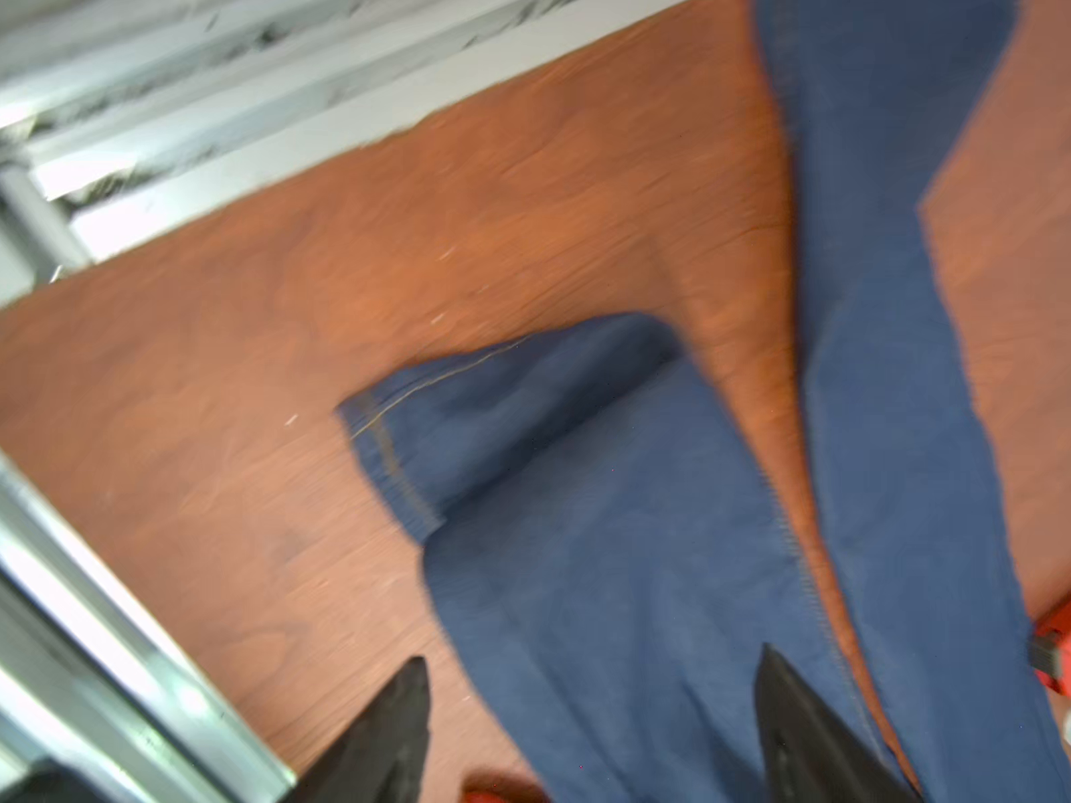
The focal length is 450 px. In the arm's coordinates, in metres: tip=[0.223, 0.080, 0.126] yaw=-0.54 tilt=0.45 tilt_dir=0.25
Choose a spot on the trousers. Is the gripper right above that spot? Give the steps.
Trousers: at (555, 456)
Where the gripper would land: (504, 494)
Error right in the image ~ 0.019 m
Error up in the image ~ 0.021 m
Image right, in the arm's axes = (cos(yaw), sin(yaw)) = (cos(-0.54), sin(-0.54)) = (0.858, -0.514)
Image up, in the arm's axes = (-sin(yaw), cos(yaw)) = (0.514, 0.858)
Move = error right * image right + error up * image up = 0.019 * (0.858, -0.514) + 0.021 * (0.514, 0.858) = (0.027, 0.008) m
New position = tip + move = (0.223, 0.080) + (0.027, 0.008) = (0.250, 0.088) m
Distance to move = sqrt(0.027**2 + 0.008**2) = 0.028 m
Lined up (within 0.02 m)? 0.028 >= 0.02, so no
